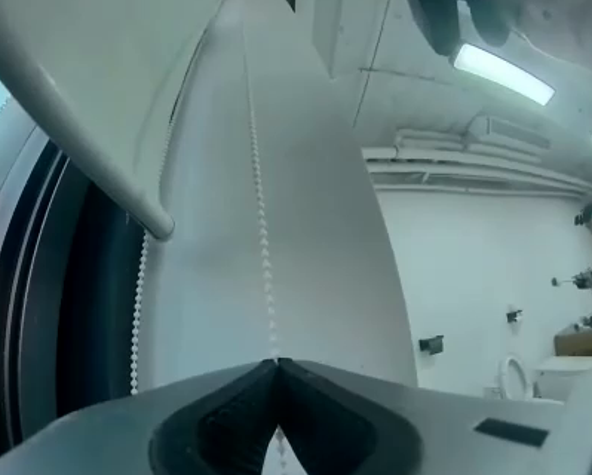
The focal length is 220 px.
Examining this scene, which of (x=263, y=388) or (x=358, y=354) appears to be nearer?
(x=263, y=388)

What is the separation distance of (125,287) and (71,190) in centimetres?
9.4

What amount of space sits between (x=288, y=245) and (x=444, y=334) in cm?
202.3

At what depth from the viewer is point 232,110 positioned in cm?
25.8

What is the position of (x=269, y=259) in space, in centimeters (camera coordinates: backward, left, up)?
(-18.1, 2.2, -1.8)

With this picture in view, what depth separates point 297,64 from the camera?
31.6cm

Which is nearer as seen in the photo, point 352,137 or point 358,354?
point 358,354

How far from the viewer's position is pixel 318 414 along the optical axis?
73 millimetres

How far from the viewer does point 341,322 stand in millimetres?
164

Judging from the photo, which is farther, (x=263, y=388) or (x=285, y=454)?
(x=285, y=454)

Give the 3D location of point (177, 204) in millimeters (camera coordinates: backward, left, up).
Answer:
(-198, 114, 34)

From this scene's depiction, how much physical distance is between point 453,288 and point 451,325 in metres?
0.328

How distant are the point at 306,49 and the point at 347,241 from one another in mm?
375

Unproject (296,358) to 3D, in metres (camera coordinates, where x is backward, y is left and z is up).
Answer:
(-0.151, -0.001, -0.088)

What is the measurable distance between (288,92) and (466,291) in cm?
225.2

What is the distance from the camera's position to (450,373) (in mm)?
1452

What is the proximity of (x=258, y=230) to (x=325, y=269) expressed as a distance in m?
0.065

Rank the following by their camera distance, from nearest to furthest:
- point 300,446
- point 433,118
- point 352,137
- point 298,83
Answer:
point 300,446, point 352,137, point 298,83, point 433,118

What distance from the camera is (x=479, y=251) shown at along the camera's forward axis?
6.416 ft

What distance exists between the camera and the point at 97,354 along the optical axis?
107mm

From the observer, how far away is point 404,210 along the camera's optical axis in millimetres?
2059

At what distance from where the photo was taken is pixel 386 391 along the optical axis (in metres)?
0.069

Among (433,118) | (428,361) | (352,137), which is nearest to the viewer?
(352,137)
